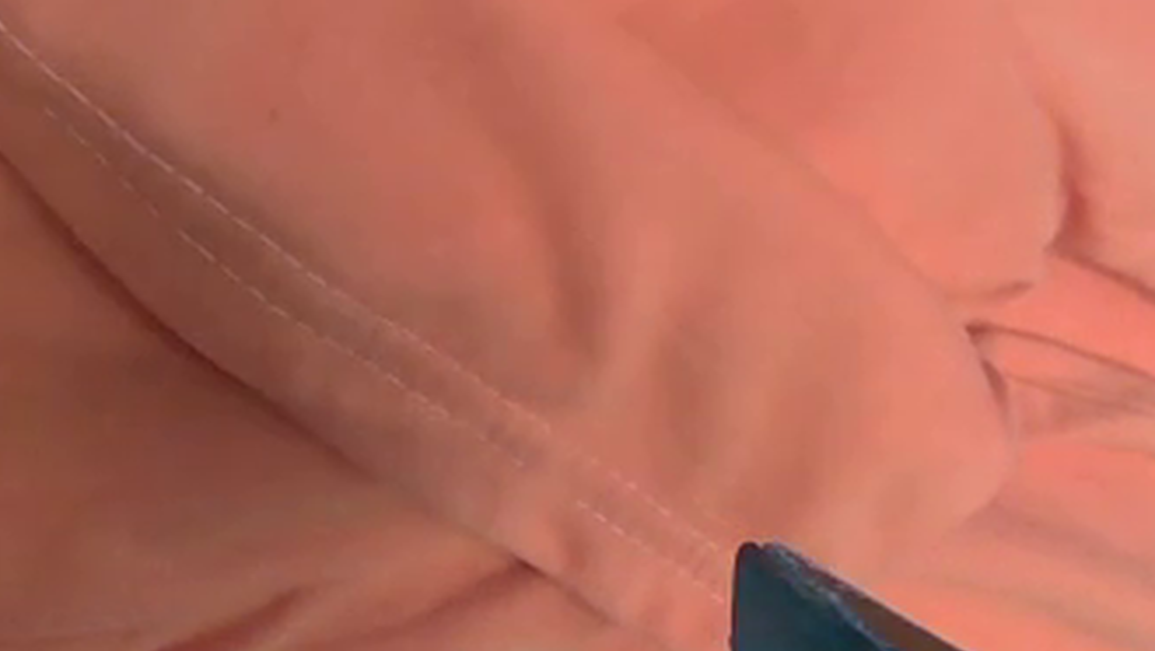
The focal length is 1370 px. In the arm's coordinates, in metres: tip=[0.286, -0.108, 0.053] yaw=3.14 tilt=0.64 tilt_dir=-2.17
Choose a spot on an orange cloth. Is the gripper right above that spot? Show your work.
Orange cloth: at (355, 78)
Spot straight below the gripper: (239, 455)
Gap right in the picture ≈ 0.015 m
Gap up in the picture ≈ 0.048 m
Picture right, in the arm's axes = (cos(yaw), sin(yaw)) = (cos(3.14), sin(3.14)) = (-1.000, 0.002)
Picture up, in the arm's axes = (-sin(yaw), cos(yaw)) = (-0.002, -1.000)
Move = gap right × picture right + gap up × picture up = 0.015 × (-1.000, 0.002) + 0.048 × (-0.002, -1.000) = (-0.015, -0.048) m
Target = tip + move = (0.286, -0.108) + (-0.015, -0.048) = (0.271, -0.156) m
Length of the move = √((-0.015)² + (-0.048)²) = 0.050 m
Lined up (within 0.02 m)? 0.050 ≥ 0.02, so no
